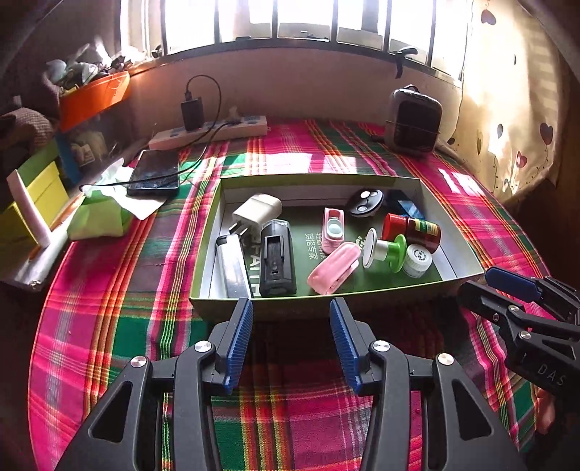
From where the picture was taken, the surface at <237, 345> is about 3 inches away.
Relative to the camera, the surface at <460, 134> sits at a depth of 18 inches.
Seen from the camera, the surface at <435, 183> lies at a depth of 12 inches.
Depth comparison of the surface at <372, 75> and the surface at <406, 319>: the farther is the surface at <372, 75>.
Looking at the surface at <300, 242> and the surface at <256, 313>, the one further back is the surface at <300, 242>.
